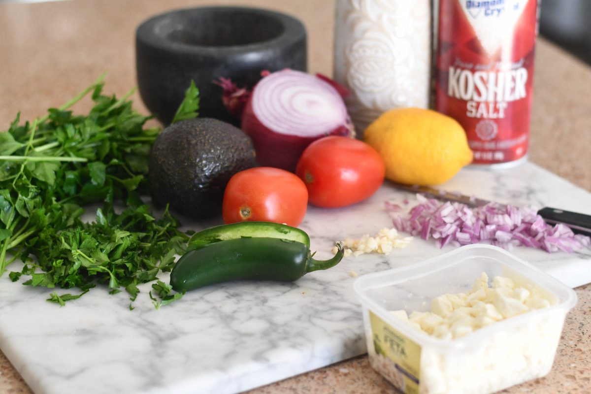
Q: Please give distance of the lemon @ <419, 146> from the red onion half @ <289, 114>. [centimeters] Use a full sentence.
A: The distance from the lemon @ <419, 146> to the red onion half @ <289, 114> is 9.8 cm.
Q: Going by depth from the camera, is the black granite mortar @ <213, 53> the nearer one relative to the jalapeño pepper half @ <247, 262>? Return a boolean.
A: false
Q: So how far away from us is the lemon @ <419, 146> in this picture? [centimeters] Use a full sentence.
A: Seen from the camera, the lemon @ <419, 146> lies at a depth of 79.3 cm.
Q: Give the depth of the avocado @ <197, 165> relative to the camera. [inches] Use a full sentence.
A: The distance between the lens and the avocado @ <197, 165> is 29.5 in.
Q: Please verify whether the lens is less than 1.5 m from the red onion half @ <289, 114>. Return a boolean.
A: true
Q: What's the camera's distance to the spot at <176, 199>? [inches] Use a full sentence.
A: The spot at <176, 199> is at a depth of 29.9 in.
